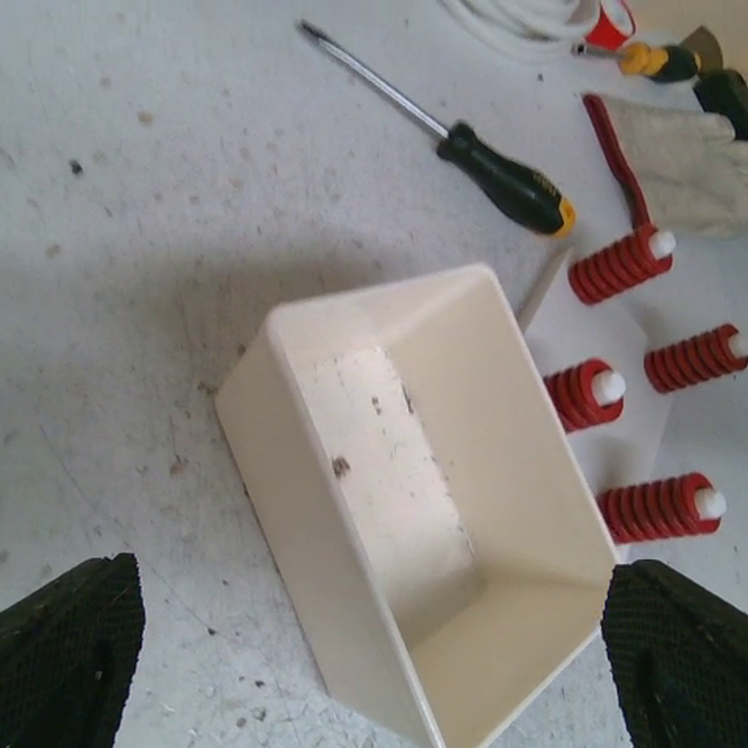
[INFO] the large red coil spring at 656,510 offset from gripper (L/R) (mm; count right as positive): 137
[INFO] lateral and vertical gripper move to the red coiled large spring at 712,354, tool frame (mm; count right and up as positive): [198, -71]
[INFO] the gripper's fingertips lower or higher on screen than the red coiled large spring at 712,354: lower
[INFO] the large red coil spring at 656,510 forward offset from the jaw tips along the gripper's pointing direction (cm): 17.5
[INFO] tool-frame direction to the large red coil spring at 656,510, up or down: down
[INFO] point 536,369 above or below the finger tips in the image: above
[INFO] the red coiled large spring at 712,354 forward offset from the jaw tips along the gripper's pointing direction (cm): 26.6
